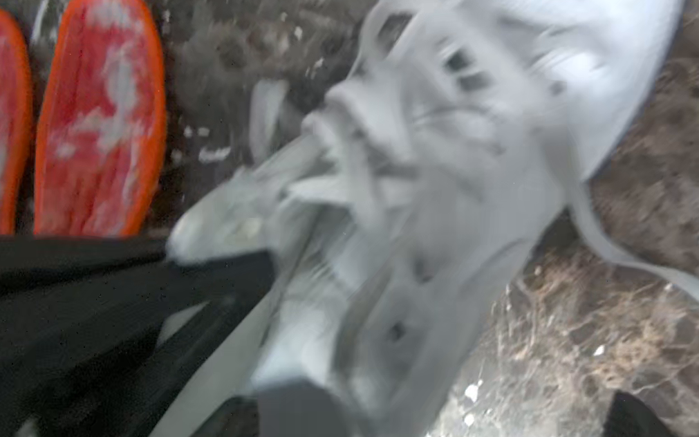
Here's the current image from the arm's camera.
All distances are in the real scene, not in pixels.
- the spot at [240, 162]–the spot at [281, 48] distance: 0.058 meters
- the spot at [278, 41]–the spot at [615, 336] distance: 0.205 meters
- the spot at [138, 261]–the spot at [629, 342] distance: 0.179 meters
- foreground pick, the spot at [615, 336] vs the spot at [240, 162]: The spot at [615, 336]
- the spot at [45, 93] depth value: 0.281 meters
- sensor-to-spot at [629, 342] distance: 0.182 meters
- the spot at [281, 48] distance from viewpoint: 0.241 meters
- lens-to-spot at [138, 261] distance: 0.133 meters
